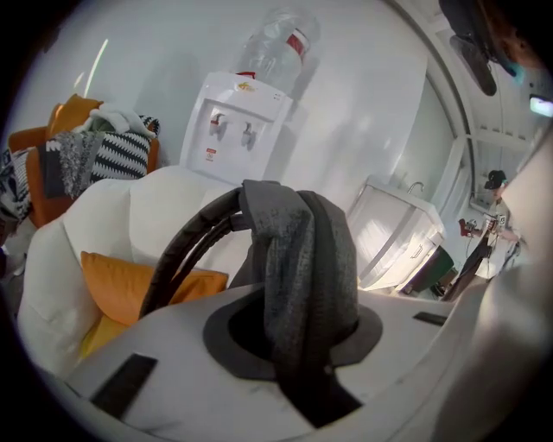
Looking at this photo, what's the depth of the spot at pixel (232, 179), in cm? Around 42.4 centimeters.
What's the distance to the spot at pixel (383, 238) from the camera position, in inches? It's about 26.4 inches away.
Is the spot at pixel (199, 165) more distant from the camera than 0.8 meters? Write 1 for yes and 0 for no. 0
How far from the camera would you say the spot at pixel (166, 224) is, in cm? I'd say 26.3 centimeters.
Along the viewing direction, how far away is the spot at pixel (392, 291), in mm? 965 millimeters from the camera.
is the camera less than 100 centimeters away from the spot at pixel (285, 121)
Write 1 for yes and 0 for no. 1
